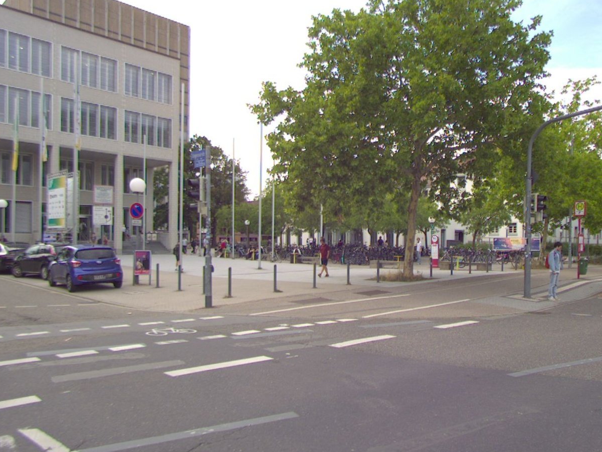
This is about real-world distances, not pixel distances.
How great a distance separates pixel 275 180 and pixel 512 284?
9622mm

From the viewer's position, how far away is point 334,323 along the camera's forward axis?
32.8 ft

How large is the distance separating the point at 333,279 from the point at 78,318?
1122 cm

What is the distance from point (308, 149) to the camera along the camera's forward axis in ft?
52.9

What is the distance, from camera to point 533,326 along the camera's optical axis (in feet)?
31.3

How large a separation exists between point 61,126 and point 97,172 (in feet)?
24.7

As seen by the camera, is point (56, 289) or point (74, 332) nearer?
point (74, 332)

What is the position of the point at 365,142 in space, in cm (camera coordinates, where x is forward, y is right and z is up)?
(1717, 225, 278)

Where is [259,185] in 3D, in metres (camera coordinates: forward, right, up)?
(31.42, -2.50, 2.41)

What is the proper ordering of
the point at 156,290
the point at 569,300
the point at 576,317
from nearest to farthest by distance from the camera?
the point at 576,317, the point at 569,300, the point at 156,290

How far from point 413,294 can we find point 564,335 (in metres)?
6.72

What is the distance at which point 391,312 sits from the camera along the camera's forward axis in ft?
38.6

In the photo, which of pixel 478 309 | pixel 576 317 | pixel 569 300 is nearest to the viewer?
pixel 576 317

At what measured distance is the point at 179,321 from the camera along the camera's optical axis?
10.3 meters

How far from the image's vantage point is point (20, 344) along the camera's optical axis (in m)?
7.82

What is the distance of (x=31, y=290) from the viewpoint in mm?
17517

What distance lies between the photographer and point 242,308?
12.2 meters

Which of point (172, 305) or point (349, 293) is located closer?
point (172, 305)

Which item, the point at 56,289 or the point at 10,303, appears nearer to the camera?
the point at 10,303

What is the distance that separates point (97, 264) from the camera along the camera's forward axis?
56.3ft

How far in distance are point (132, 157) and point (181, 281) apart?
31.6m

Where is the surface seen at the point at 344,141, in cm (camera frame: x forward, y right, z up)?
(1563, 139, 255)

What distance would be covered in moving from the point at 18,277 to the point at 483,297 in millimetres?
19399
